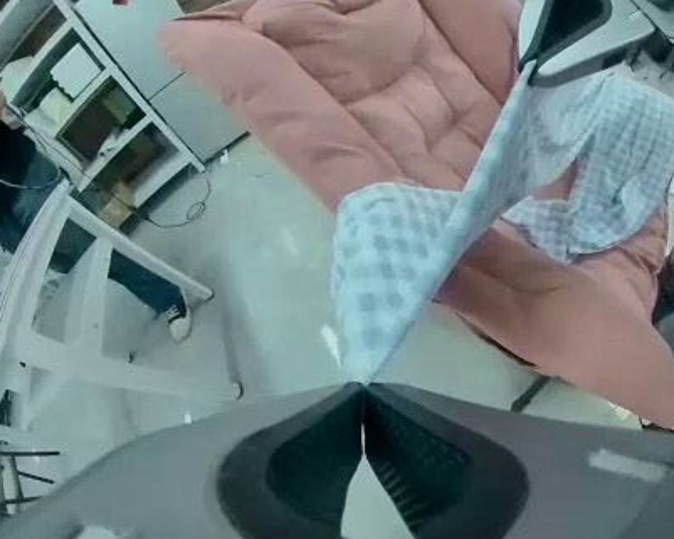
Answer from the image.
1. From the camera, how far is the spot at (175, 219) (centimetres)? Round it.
165 cm
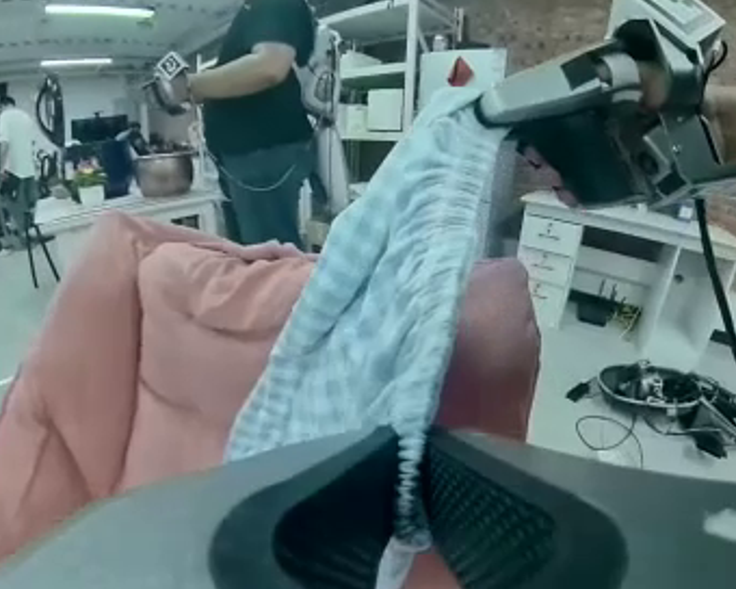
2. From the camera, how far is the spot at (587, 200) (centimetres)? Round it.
19 cm
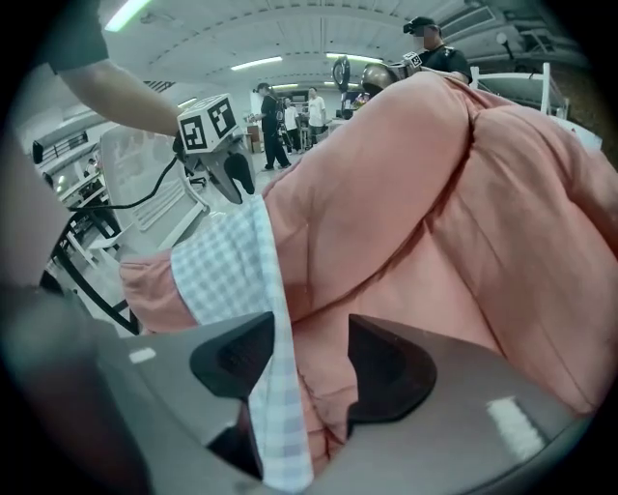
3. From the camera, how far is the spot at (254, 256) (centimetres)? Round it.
17 cm
